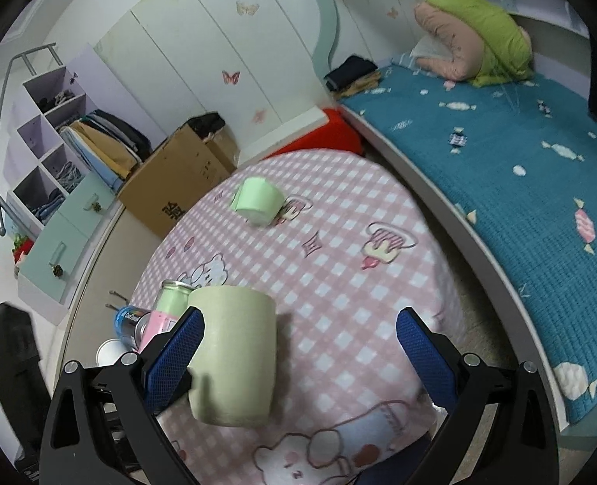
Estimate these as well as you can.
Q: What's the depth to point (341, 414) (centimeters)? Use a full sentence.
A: Measured from the camera, point (341, 414) is 14.2 centimetres away.
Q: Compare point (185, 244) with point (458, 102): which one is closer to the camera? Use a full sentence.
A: From the camera's viewpoint, the closer of point (185, 244) and point (458, 102) is point (185, 244).
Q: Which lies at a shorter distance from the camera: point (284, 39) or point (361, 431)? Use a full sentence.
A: Point (284, 39) and point (361, 431) differ in depth, and the closer of them is point (361, 431).
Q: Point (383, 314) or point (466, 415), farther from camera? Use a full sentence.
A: Between point (383, 314) and point (466, 415), the more distant from the lens is point (383, 314).
